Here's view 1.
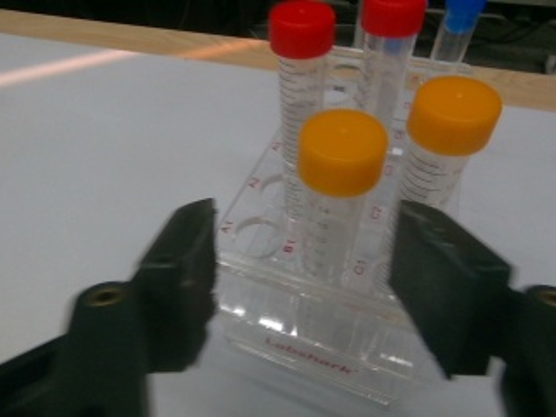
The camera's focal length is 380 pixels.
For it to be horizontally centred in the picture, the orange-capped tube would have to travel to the left.
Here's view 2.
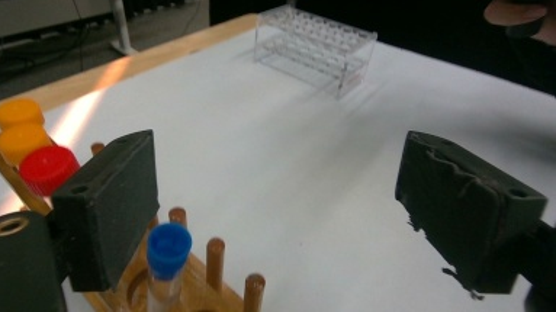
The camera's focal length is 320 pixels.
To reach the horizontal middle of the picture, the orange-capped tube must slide right.
